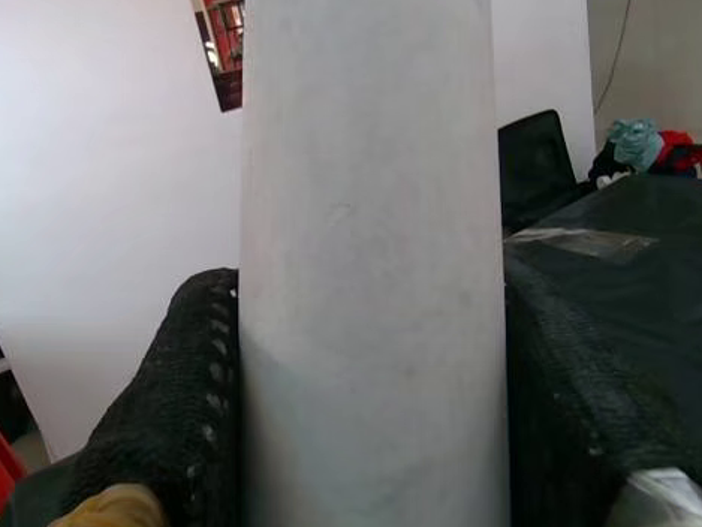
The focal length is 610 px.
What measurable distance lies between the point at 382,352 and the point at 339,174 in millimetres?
19

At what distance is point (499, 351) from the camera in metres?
0.071

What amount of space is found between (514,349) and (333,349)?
0.074 ft

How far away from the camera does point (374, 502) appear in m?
0.063

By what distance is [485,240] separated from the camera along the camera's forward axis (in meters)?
0.070

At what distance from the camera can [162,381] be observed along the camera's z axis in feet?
0.206

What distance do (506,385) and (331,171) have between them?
0.106 ft

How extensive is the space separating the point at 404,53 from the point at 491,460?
4.5cm

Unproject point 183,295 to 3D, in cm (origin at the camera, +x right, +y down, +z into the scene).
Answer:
(-2.3, 0.4, 8.1)

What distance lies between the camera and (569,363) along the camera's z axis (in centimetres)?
6.6

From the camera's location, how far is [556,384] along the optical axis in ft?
0.211

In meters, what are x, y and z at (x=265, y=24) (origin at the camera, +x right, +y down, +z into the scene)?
(-0.010, -0.027, 0.069)

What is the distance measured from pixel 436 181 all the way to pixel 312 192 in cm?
1.3

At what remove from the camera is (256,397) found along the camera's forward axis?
6.9 cm

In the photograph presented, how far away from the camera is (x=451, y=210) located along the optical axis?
2.61 inches

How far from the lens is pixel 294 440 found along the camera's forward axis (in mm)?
65

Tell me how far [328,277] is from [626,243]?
2.689ft

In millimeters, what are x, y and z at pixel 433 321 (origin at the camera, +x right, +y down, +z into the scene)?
(9, 6, 65)
